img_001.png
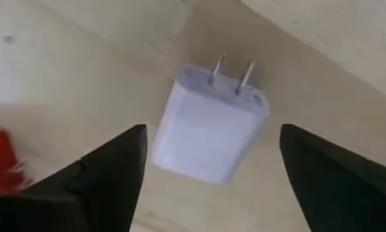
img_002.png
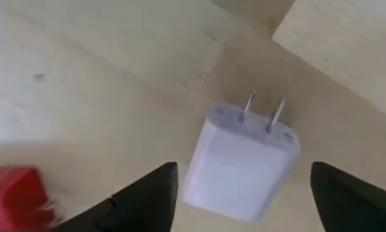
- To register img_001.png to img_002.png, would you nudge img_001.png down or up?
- down
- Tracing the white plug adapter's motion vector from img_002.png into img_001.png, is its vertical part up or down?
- up
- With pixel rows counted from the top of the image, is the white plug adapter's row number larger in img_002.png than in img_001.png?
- yes
